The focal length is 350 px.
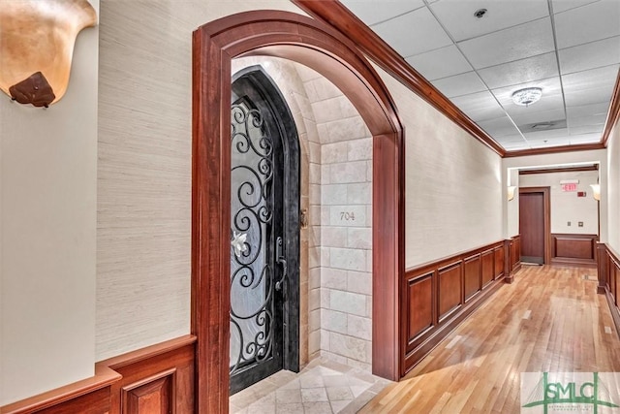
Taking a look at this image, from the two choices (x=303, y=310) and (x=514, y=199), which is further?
(x=514, y=199)

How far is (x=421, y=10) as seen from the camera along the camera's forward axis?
7.21ft

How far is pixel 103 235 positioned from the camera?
1130 mm

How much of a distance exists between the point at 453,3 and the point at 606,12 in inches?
40.4

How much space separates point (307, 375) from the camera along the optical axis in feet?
9.84

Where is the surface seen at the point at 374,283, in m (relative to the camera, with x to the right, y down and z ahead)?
(0.55, 0.66, 2.98)

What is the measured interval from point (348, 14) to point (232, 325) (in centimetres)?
237

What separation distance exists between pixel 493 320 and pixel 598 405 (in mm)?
2062

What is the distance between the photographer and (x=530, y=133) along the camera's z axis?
545 cm

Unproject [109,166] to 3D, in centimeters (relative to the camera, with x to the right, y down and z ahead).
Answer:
(-66, -13, 115)

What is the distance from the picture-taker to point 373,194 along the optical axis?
2.99 m

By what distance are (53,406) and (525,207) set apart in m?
11.4

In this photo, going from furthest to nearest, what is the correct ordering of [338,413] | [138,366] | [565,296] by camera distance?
1. [565,296]
2. [338,413]
3. [138,366]

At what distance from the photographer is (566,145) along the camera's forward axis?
20.9 feet

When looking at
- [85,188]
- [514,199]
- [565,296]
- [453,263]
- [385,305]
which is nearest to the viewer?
[85,188]

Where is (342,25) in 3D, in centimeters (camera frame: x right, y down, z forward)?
(21, -118, 225)

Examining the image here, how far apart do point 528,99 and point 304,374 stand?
3583 millimetres

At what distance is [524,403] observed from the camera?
99.9 inches

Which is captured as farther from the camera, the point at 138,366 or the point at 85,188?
the point at 138,366

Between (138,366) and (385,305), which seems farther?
(385,305)

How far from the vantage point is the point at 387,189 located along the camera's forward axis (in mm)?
2904

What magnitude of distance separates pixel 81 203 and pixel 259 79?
2079 mm

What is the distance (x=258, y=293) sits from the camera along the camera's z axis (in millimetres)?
2928
